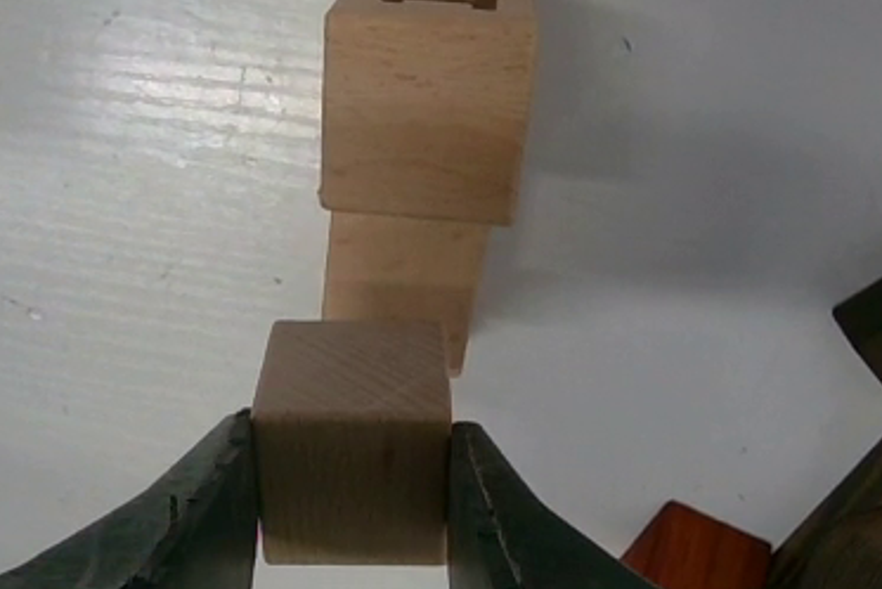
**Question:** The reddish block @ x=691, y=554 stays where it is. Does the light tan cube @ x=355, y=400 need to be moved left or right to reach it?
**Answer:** Right

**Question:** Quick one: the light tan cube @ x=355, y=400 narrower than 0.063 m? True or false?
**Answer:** True

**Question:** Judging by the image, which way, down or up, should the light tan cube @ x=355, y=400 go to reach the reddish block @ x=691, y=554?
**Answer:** Down

